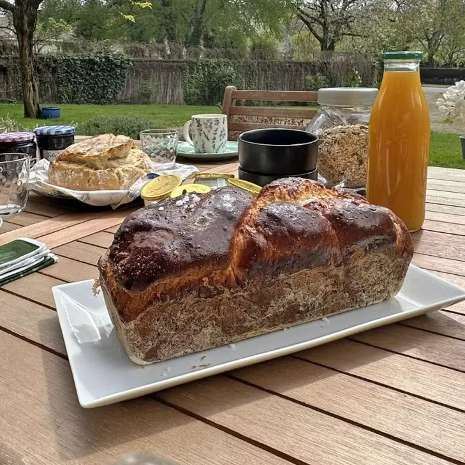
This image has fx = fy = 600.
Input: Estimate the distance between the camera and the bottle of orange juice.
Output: 29.0 inches.
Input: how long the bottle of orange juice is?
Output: 8.8 inches.
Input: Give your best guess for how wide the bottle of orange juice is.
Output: 2.9 inches.
